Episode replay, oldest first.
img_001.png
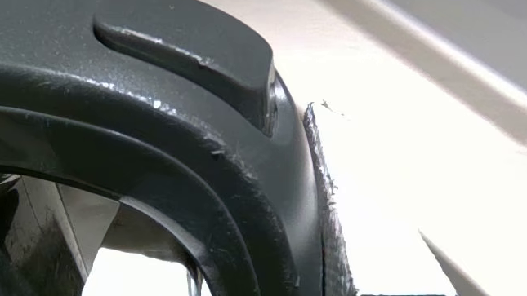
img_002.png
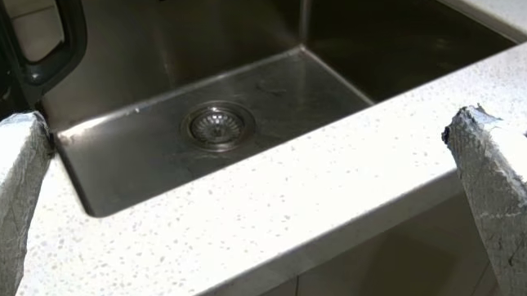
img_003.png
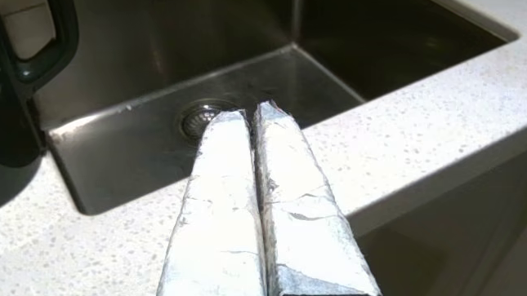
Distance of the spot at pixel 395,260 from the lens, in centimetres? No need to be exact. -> 58 cm
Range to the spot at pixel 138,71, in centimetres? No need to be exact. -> 82 cm
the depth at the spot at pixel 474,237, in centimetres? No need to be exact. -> 65 cm
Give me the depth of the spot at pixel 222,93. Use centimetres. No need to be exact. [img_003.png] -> 87 cm
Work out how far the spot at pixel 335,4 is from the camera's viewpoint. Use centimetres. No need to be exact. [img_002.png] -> 87 cm
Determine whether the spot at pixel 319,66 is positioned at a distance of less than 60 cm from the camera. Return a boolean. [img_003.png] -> false
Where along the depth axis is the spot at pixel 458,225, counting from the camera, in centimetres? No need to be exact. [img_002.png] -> 56 cm
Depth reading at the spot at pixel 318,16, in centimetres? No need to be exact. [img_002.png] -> 91 cm
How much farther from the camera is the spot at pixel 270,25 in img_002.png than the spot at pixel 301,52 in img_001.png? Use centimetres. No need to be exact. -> 25 cm
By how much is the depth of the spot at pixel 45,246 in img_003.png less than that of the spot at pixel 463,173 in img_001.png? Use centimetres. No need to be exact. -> 19 cm
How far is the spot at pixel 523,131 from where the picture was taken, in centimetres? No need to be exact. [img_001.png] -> 59 cm
